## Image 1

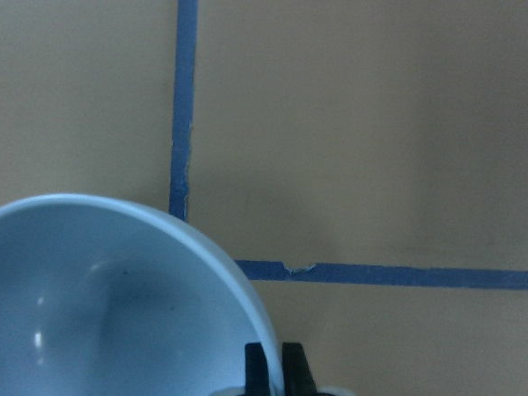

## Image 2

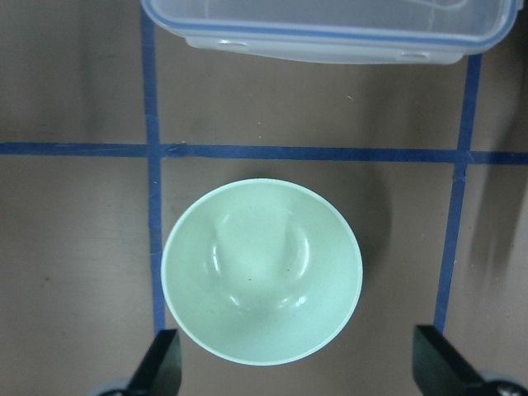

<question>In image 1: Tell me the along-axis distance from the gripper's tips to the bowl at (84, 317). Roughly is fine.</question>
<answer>43 millimeters</answer>
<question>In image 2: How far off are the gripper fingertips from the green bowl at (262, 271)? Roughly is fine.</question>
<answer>151 millimeters</answer>
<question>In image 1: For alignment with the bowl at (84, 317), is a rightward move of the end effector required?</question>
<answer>No</answer>
